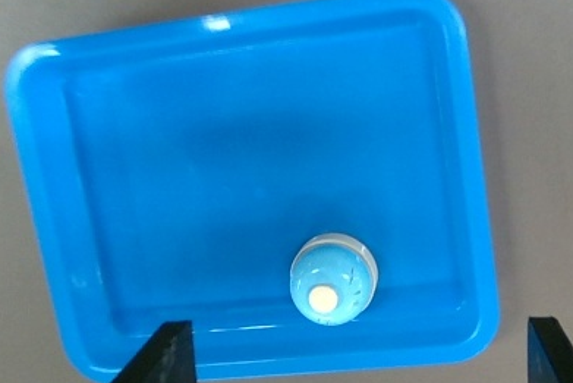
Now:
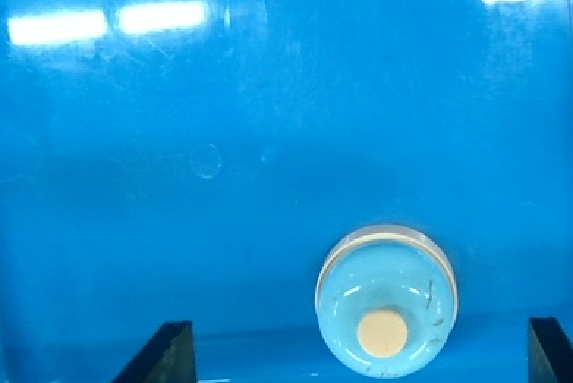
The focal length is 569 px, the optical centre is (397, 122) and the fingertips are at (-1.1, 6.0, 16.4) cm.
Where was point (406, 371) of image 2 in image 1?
[341, 321]
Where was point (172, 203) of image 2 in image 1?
[205, 220]
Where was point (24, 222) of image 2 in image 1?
[118, 231]
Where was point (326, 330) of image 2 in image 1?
[294, 297]
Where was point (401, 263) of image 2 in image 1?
[334, 258]
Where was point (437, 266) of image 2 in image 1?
[359, 258]
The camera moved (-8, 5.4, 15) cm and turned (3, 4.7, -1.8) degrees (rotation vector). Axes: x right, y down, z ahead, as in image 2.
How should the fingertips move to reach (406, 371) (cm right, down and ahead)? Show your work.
Same point in image 1: (341, 321)
Lens distortion: small
Corrected for the turn = (341, 321) rotated by (-3, -4.7, 1.8) degrees = (285, 355)
Parallax in x = 285 - 406 = -121 px
Pixels from centre = 285 - 397 = -112 px
Depth = (focal length × move right - pixels from centre × move ahead) / parallax = (569 × (-8) - (-112) × 15) / (-121) = (-4552 - (-1680)) / (-121) = -2872 / (-121) = 23.7 cm
Right of the camera = (x - centre x) × depth / focal length = (406 - 397) × 23.7 / 569 = 0.4 cm
Down from the camera = (y - centre y) × depth / focal length = (371 - 122) × 23.7 / 569 = 10.4 cm
From the fingertips = (right, down, depth) - fingertips = (0.4, 10.4, 23.7) - (-1.1, 6.0, 16.4) = (1.5, 4.4, 7.3) cm
Between the fingers? no
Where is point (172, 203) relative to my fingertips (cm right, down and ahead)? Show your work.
Same point in image 1: (205, 220)
Lens distortion: small
Corrected for the turn = (205, 220) rotated by (-3, -4.7, 1.8) degrees = (145, 248)
Parallax in y = 248 - 203 = 45 px
Pixels from centre = 248 - 122 = 126 px
Depth = (focal length × move down - pixels from centre × move ahead) / parallax = (569 × 5.4 - 126 × 15) / 45 = (3072.6 - 1890) / 45 = 1182.6 / 45 = 26.3 cm
Right of the camera = (x - centre x) × depth / focal length = (172 - 397) × 26.3 / 569 = -10.4 cm
Down from the camera = (y - centre y) × depth / focal length = (203 - 122) × 26.3 / 569 = 3.7 cm
From the fingertips = (right, down, depth) - fingertips = (-10.4, 3.7, 26.3) - (-1.1, 6.0, 16.4) = (-9.3, -2.3, 9.9) cm
Between the fingers? no
